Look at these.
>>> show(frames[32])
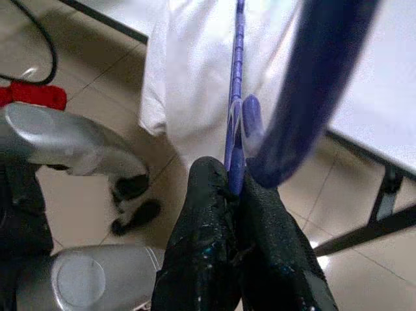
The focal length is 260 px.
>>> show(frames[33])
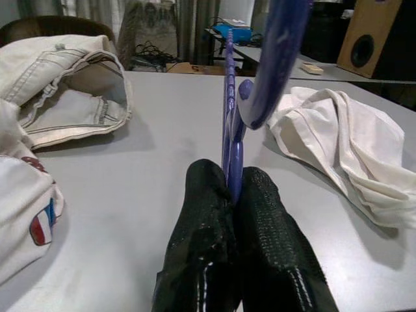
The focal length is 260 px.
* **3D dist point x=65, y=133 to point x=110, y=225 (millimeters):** 166
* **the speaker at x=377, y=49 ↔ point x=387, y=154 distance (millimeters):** 711
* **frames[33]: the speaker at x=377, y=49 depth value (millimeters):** 885
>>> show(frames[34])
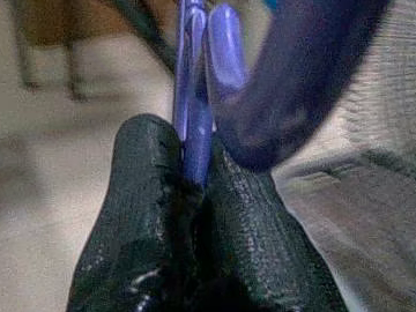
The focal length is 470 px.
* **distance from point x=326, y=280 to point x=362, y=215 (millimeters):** 548
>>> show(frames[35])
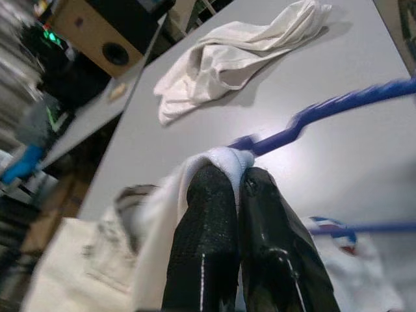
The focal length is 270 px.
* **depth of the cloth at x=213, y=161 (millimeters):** 85
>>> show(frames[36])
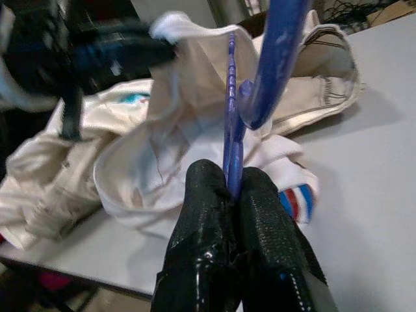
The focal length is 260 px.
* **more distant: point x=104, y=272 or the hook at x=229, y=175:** point x=104, y=272
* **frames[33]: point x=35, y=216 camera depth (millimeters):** 214
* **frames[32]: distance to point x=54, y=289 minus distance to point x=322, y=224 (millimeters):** -640
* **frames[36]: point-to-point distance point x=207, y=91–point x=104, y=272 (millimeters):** 227
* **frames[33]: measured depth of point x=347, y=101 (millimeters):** 388
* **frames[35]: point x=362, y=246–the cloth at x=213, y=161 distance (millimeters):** 207
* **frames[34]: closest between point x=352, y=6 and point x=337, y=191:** point x=352, y=6
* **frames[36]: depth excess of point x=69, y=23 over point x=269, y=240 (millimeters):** 114
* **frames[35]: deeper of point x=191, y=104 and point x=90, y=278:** point x=191, y=104
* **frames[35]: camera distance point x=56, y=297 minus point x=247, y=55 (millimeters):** -160
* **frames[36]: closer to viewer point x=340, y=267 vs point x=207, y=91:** point x=340, y=267
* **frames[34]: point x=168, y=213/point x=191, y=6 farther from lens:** point x=191, y=6
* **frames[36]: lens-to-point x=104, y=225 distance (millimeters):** 371
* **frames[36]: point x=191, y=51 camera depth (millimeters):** 198
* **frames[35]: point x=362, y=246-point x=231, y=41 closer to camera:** point x=362, y=246
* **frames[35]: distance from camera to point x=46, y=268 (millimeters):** 339
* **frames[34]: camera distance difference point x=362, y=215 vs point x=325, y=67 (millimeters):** 532
